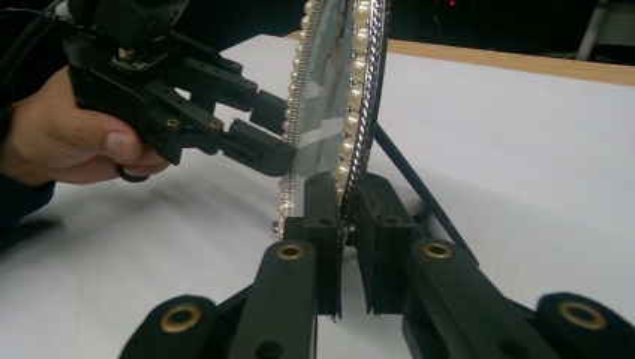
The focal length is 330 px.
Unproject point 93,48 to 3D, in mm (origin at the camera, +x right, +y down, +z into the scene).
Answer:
(-126, -74, 182)

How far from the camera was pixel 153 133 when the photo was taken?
0.613ft

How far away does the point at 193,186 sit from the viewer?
28.7 centimetres

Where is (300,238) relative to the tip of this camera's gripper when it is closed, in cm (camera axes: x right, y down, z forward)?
(-1.3, 0.8, -3.2)

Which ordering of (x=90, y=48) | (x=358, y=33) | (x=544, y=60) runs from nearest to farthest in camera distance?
1. (x=358, y=33)
2. (x=90, y=48)
3. (x=544, y=60)

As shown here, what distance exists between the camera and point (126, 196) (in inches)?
11.40

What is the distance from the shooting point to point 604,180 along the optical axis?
22.8 centimetres

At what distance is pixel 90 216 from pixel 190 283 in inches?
5.28

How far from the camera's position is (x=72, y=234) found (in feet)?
0.86

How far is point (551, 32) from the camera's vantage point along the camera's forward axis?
139.1 cm

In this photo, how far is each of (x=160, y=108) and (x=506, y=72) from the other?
14.27 inches

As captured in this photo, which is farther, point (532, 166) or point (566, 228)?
point (532, 166)

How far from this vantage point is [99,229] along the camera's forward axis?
0.858 ft

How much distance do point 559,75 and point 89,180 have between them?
0.48 m

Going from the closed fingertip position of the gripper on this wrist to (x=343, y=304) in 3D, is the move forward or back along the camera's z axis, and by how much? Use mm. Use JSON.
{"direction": "forward", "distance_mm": 73}

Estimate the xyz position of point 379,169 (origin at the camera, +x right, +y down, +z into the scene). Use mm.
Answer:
(52, -8, 271)

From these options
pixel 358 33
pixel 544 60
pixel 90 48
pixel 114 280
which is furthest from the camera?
pixel 544 60

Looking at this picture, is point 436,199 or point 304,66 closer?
point 304,66

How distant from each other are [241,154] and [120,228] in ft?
0.47

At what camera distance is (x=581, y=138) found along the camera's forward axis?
10.42 inches

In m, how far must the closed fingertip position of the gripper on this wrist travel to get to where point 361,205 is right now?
0.02

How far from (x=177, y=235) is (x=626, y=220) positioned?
11.85 inches

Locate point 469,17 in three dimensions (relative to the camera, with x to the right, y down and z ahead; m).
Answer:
(0.713, -0.758, 1.510)

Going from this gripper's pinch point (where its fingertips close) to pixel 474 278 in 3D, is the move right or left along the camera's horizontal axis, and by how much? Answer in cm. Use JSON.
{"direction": "right", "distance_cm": 2.1}

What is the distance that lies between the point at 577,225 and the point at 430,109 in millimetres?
166

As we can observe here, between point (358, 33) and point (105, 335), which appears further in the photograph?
point (105, 335)

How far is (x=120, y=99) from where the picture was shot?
0.590ft
